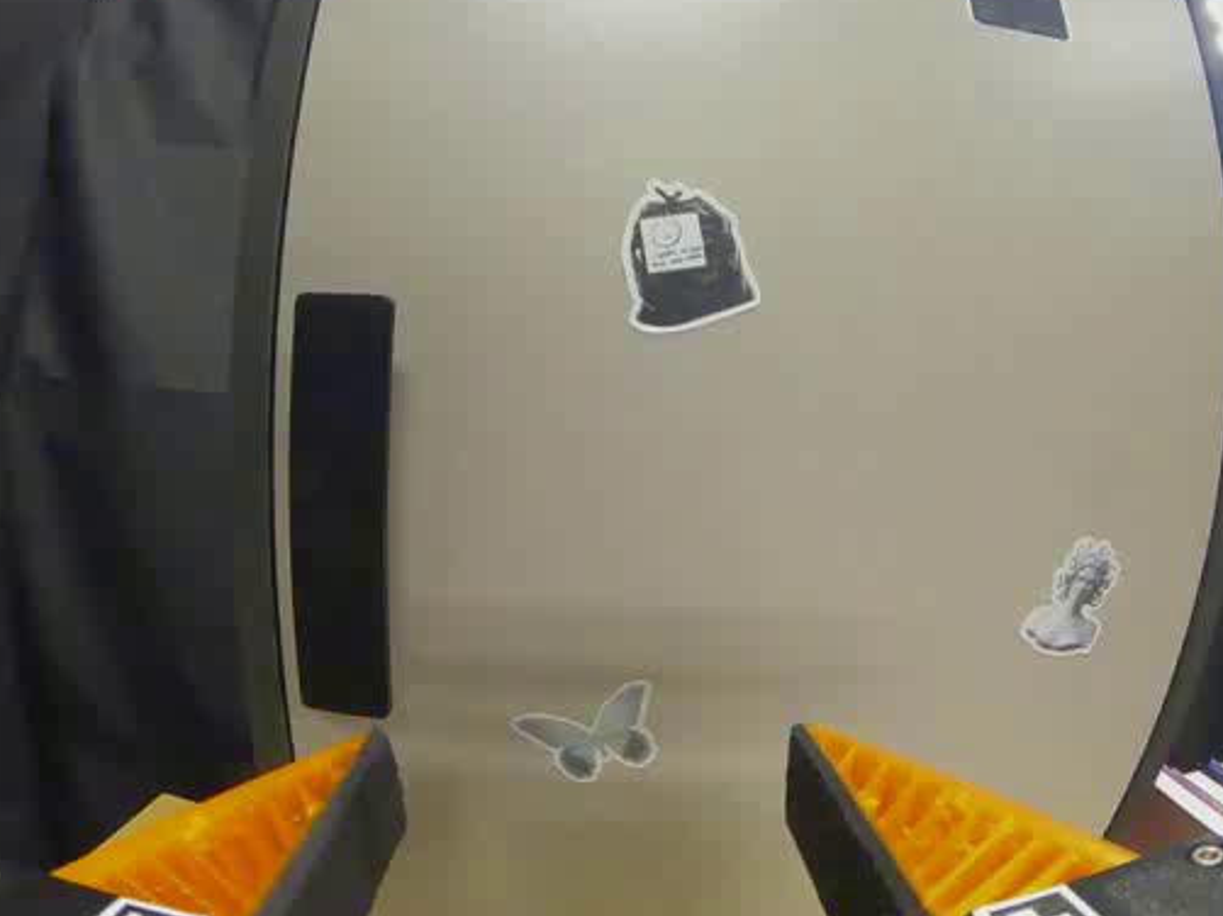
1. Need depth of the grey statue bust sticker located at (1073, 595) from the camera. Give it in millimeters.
The grey statue bust sticker located at (1073, 595) sits about 252 millimeters away.
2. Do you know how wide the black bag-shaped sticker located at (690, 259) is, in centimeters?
roughly 3.8 centimeters
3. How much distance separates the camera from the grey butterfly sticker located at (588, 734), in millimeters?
The grey butterfly sticker located at (588, 734) sits about 260 millimeters away.
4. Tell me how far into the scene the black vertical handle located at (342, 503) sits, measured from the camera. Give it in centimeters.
22.6 centimeters or so.
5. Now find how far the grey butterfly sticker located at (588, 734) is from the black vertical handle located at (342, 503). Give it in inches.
It's about 5.0 inches.
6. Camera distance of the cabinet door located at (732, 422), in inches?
It's about 9.8 inches away.
